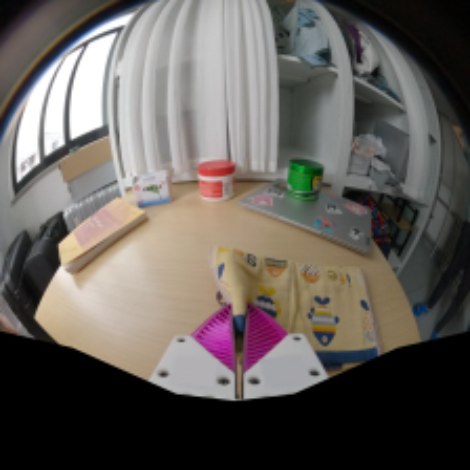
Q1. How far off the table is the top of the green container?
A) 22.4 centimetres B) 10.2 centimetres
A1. B

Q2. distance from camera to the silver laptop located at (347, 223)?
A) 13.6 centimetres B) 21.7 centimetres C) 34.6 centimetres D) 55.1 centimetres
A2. C

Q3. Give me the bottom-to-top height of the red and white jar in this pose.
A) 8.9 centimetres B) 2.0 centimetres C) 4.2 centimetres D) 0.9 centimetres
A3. A

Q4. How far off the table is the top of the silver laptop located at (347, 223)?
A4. 2.0 centimetres

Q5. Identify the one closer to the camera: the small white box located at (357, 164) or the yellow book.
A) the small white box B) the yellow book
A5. B

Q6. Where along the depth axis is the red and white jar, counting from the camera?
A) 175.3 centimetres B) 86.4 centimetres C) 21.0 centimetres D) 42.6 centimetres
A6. D

